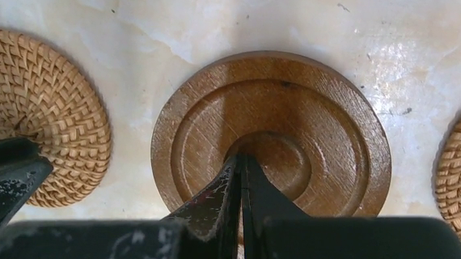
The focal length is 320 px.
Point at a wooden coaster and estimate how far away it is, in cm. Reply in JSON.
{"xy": [281, 108], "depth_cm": 13.5}
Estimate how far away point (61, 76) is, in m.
0.145
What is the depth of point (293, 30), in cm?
12.9
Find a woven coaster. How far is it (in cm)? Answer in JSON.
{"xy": [44, 102], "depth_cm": 15.2}
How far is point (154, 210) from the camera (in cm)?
17.5
